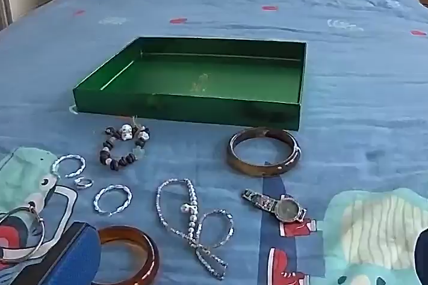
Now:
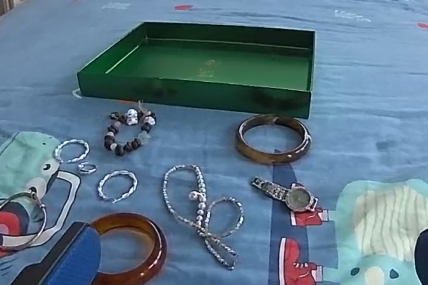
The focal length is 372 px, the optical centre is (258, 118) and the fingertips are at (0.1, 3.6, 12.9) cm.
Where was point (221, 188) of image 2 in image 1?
[212, 201]
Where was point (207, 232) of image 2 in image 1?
[199, 244]
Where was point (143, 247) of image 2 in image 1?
[137, 258]
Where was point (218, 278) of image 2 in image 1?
out of view
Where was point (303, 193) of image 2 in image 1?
[291, 204]
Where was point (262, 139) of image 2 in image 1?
[253, 152]
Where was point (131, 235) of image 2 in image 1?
[126, 247]
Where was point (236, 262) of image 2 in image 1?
[226, 272]
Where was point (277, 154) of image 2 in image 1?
[267, 167]
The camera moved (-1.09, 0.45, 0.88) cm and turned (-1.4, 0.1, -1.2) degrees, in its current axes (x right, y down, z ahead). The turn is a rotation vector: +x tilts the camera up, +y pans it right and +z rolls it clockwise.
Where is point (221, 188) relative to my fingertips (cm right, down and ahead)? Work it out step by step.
Same point in image 1: (212, 201)
Lens distortion: small
With the camera's turn undone = (212, 201) rotated by (1.4, -0.1, 1.2) degrees = (210, 191)
Disparity in x = 210 - 221 = -11 px
Pixels from centre = 210 - 258 = -48 px
Depth = (focal length · move right - pixels from centre · move ahead) / disparity = (372 · (-1.09) - (-48) · 0.88) / (-11) = (-405.48 - (-42.24)) / (-11) = -363.24 / (-11) = 33.0 cm
Right of the camera ≈ -3.4 cm
Down from the camera ≈ 6.4 cm
From the fingertips = (right, down, depth) - fingertips = (-3.4, 6.4, 33.0) - (0.1, 3.6, 12.9) = (-3.5, 2.8, 20.1) cm
Between the fingers? no
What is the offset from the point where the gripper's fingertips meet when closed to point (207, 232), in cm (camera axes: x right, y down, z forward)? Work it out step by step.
Same point in image 1: (199, 244)
Lens distortion: too large to triangulate
Depth ≈ 27.9 cm
Right of the camera ≈ -4.0 cm
Down from the camera ≈ 8.9 cm
From the fingertips = (right, down, depth) - fingertips = (-4.0, 8.9, 27.9) - (0.1, 3.6, 12.9) = (-4.1, 5.3, 15.0) cm
Between the fingers? no
